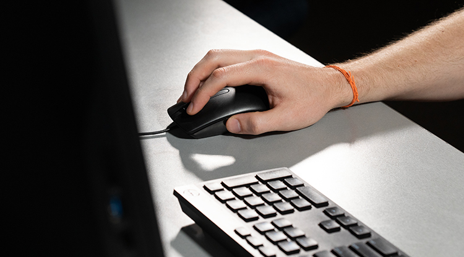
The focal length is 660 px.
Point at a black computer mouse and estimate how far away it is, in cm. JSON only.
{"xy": [219, 111], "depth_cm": 68.0}
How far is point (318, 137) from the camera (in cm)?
70.6
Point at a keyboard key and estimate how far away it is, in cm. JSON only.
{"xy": [239, 181], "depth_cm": 57.8}
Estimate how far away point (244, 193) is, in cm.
56.5
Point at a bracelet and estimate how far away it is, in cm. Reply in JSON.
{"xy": [349, 81], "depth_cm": 76.9}
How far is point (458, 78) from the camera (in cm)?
81.4
